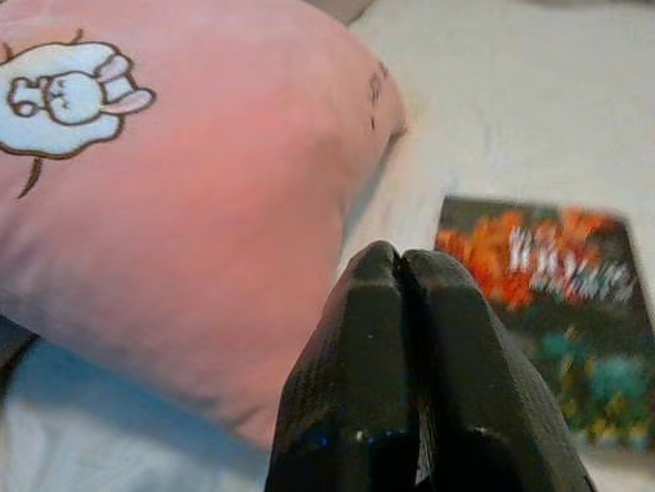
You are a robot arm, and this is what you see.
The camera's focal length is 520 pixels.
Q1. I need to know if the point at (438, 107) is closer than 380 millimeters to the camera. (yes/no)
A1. No.

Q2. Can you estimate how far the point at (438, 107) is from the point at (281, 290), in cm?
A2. Somewhere around 36.5 centimeters.

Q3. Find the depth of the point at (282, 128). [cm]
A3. Maybe 28.8 centimeters.

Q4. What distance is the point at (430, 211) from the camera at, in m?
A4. It's 0.393 meters away.

